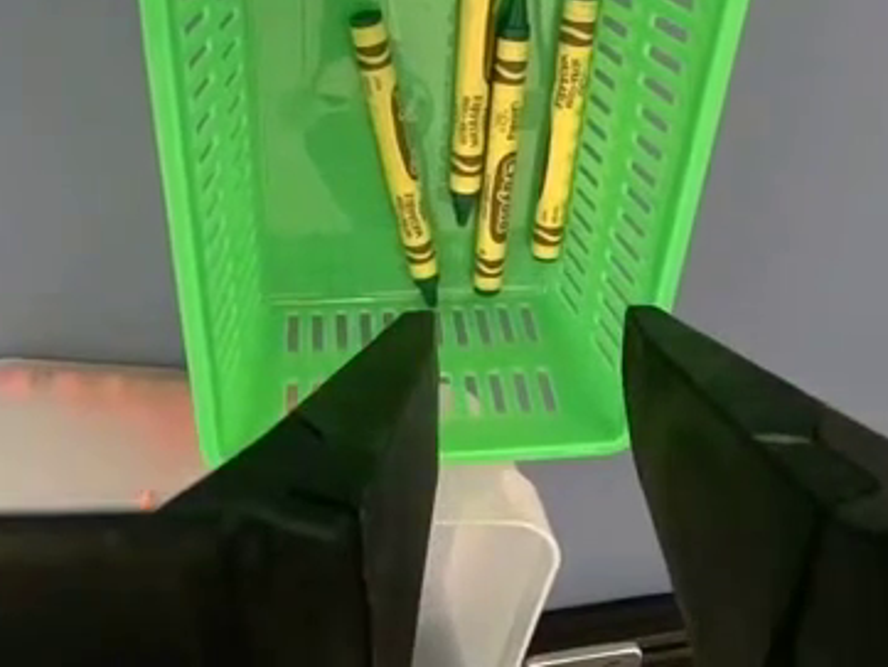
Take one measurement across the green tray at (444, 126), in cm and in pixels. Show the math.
Real size ≈ 11.2 cm
Edge pixels: (156, 128), (709, 160)
Size in pixels = √((709 − 156)² + (160 − 128)²) = 554 px
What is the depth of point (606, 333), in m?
0.213
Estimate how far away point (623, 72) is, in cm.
19.2
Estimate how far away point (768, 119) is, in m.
0.233
